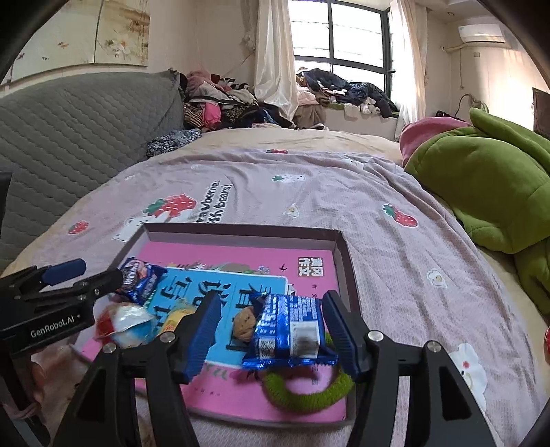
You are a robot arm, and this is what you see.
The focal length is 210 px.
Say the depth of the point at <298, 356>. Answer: 13.5 cm
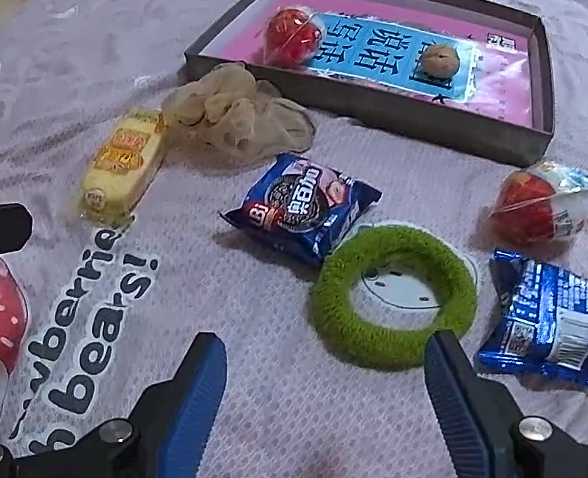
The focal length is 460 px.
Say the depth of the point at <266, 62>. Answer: 35.3 cm
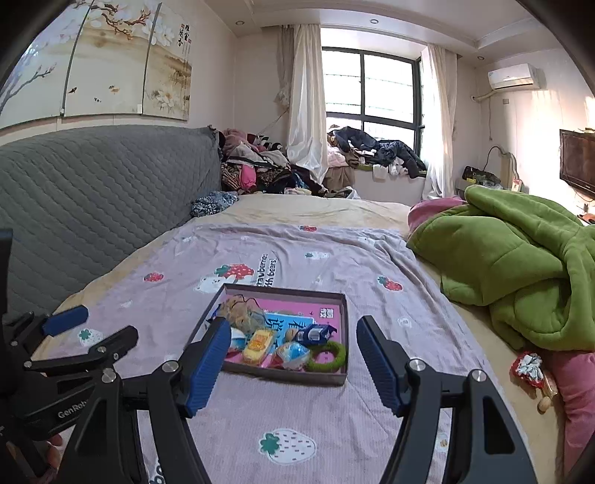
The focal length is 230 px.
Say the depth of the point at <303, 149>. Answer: 220.5 cm
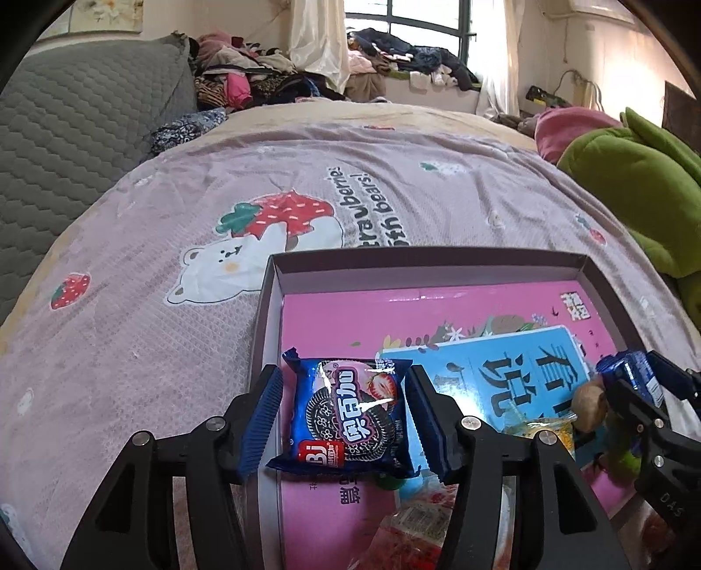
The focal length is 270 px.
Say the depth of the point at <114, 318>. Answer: 16.6 cm
